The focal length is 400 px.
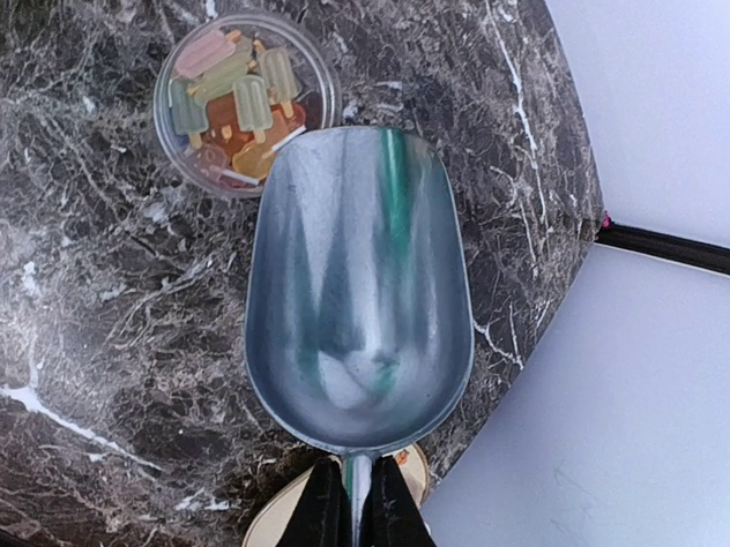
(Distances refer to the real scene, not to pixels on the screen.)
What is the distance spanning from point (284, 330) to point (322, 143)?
4.8cm

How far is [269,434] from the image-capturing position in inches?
10.39

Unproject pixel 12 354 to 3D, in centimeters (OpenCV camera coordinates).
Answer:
(-18.9, 4.4, 15.0)

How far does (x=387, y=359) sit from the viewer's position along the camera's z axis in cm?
9.4

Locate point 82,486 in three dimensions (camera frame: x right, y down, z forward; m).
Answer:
(-0.180, 0.138, 0.183)

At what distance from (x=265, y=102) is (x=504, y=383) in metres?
0.421

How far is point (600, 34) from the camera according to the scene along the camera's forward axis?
36.8 cm

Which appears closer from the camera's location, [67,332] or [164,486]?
[67,332]

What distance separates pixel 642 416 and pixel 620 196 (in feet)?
1.127

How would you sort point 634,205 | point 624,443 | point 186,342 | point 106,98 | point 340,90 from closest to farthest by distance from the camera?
point 106,98 < point 186,342 < point 340,90 < point 624,443 < point 634,205

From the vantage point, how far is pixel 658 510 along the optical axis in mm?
322

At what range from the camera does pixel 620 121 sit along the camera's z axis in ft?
1.465

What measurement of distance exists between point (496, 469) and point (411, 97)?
466 mm

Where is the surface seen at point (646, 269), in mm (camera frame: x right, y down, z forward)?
(469, -7, 546)

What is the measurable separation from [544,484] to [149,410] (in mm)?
464

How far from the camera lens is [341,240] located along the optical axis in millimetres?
96

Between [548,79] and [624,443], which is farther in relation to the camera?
[624,443]

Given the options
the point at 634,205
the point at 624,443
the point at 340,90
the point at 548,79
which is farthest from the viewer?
the point at 634,205

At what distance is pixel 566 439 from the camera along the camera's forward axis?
0.453 m

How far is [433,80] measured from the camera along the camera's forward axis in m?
0.281

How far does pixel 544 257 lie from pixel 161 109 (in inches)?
16.97

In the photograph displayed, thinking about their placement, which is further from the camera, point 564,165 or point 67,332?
point 564,165

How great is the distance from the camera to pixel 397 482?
7.8cm
